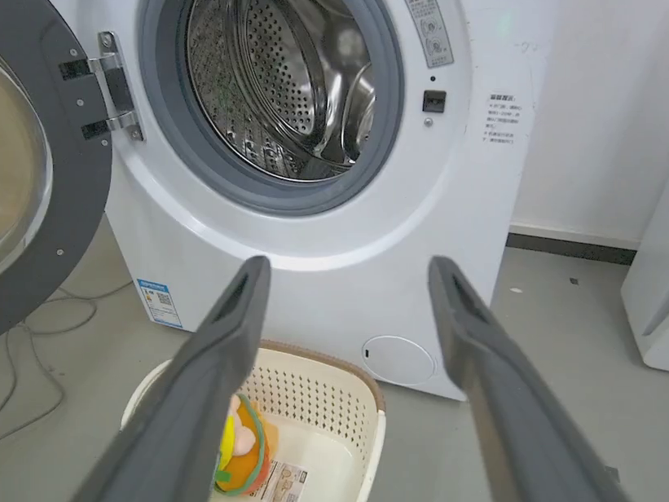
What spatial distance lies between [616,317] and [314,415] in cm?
64.6

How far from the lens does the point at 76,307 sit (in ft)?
2.96

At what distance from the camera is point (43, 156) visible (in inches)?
17.98

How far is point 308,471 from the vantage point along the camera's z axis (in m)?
0.57

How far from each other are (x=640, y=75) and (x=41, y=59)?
95.5cm

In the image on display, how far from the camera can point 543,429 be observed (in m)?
0.07

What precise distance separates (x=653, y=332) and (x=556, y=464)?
31.47 inches

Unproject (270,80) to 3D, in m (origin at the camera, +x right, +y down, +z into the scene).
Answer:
(-0.131, -0.352, 0.816)

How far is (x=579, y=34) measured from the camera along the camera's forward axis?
0.72 metres

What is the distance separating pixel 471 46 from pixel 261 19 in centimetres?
54.5

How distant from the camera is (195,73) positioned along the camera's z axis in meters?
0.58

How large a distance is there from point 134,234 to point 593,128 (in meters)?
0.90

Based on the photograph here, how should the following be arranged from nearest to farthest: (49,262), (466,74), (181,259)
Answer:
(466,74), (49,262), (181,259)

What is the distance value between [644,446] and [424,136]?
0.58 meters

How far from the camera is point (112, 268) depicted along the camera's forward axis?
40.01 inches

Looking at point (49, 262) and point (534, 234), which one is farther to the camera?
point (534, 234)

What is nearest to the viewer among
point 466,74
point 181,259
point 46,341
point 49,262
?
point 466,74

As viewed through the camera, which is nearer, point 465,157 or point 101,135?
point 465,157

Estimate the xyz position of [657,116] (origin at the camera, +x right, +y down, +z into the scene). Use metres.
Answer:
(0.631, -0.263, 0.748)

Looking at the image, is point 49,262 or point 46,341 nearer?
point 49,262

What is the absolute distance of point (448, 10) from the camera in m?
0.35

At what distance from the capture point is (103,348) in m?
0.80

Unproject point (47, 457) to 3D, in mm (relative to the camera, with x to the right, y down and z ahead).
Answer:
(-445, 321, 616)
